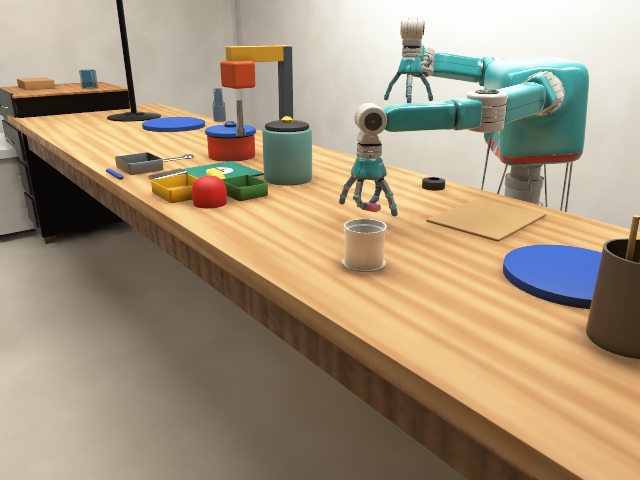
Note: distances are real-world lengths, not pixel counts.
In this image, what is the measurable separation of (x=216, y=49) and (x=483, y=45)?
245.2cm

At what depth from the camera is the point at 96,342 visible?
2225 millimetres

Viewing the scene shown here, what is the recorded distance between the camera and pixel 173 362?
6.870 feet

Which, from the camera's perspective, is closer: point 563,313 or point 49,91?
point 563,313

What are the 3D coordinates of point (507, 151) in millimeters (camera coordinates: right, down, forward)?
(575, -271, 1669)

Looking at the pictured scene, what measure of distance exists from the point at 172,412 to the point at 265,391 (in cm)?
32.2

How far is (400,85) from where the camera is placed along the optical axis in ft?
10.505

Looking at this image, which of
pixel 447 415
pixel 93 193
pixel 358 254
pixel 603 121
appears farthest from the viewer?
pixel 603 121

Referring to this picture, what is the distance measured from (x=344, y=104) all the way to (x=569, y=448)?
3.207 m

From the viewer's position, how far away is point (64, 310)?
2.474 meters

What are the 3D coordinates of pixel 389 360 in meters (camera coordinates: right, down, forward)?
(0.104, 0.181, 0.818)

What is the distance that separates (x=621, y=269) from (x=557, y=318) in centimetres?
16.8

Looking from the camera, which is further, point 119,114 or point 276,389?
point 119,114

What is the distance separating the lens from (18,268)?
2899mm

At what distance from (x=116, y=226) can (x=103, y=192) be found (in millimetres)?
1584

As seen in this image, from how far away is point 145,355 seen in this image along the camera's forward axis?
7.014 feet

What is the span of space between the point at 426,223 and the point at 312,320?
525 millimetres

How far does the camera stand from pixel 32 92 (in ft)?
9.830

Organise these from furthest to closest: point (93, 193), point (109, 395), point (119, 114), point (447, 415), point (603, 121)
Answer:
1. point (119, 114)
2. point (603, 121)
3. point (93, 193)
4. point (109, 395)
5. point (447, 415)

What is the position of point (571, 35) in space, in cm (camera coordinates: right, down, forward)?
(109.1, -88.7, 236.1)

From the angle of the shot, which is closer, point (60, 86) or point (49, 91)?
point (49, 91)

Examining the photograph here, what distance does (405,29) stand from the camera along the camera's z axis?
169.9cm

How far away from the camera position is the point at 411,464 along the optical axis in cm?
161.0
